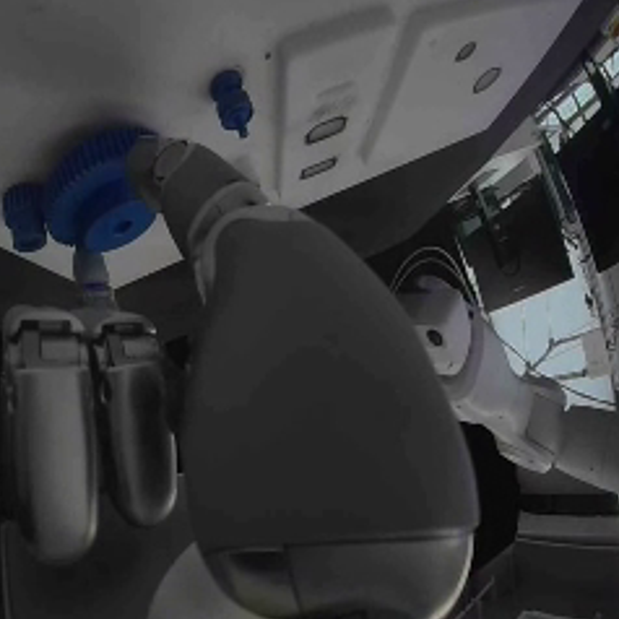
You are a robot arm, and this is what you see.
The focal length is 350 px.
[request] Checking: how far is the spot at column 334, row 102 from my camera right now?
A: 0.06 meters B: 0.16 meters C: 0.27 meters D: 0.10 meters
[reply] B
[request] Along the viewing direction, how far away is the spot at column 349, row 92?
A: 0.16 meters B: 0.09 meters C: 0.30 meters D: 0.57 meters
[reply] A
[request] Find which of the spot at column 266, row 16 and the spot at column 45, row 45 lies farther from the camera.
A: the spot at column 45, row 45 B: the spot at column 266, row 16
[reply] B
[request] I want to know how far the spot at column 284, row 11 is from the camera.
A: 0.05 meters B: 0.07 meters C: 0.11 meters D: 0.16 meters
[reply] C
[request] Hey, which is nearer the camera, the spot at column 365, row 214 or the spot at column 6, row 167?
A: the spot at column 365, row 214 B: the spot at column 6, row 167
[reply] B
